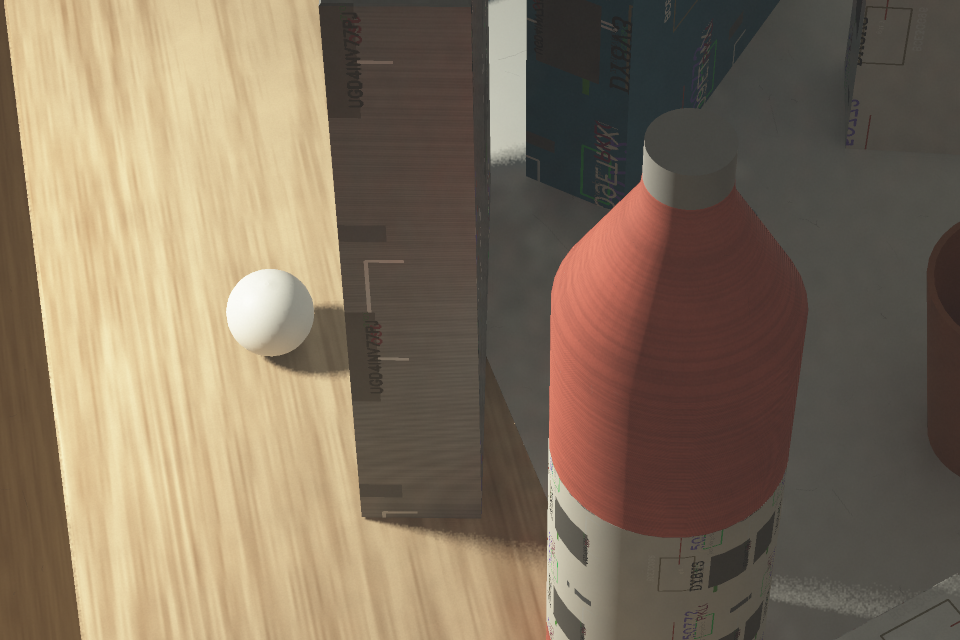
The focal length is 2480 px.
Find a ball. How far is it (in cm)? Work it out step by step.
Position in the image: (270, 312)
Edge pixels: (226, 312), (313, 312)
Size in the image = 313 − 226 = 87 px
True size ≈ 3.9 cm
Distance = focal length × true size / size in the image = 2480 × 3.9 / 87 = 111.2 cm
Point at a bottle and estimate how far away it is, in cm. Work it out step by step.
Position in the image: (671, 403)
Edge pixels: (550, 372), (799, 376)
Size in the image = √((799 − 550)² + (376 − 372)²) = 249 px
True size ≈ 8.6 cm
Distance = focal length × true size / size in the image = 2480 × 8.6 / 249 = 85.7 cm
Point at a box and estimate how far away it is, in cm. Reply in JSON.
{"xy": [413, 243], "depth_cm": 93.9}
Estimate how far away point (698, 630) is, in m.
0.928
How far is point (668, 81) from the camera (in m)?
1.170
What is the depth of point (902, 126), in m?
1.200
